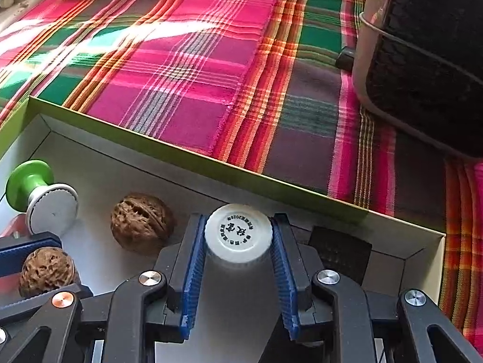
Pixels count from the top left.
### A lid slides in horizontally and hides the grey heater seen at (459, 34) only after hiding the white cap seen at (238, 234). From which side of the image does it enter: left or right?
left

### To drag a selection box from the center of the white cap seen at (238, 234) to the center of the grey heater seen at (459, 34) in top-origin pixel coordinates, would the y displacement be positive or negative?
negative

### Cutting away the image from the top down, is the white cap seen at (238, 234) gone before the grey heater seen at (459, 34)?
no

